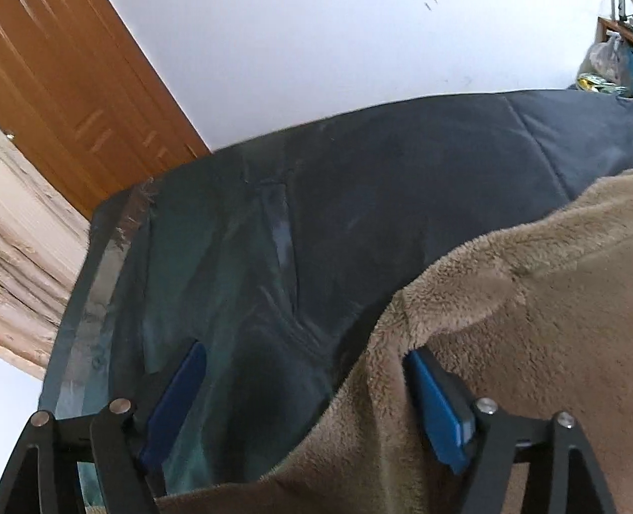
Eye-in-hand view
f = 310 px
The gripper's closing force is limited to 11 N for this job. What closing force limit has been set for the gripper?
11 N

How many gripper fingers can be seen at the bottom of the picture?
Two

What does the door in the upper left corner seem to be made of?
Wood, or a wood-look material

Give the depth of the tan fleece garment near column 549, row 320 relative to the camera. I need it in mm. Answer in a sentence.
It's 99 millimetres away.

Has the dark blue-green bed cover near column 358, row 180 got more than 94 millimetres of space between it and the camera? Reply YES or NO.
YES

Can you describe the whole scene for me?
A fuzzy brown cloth lies over part of a dark, slightly shiny surface that looks like a covered bed. Behind it are a pale wall and a brown door, with light-coloured draped fabric on the left and a plastic bag in the upper right. Black gripper fingers with blue pads reach in from the bottom edge.

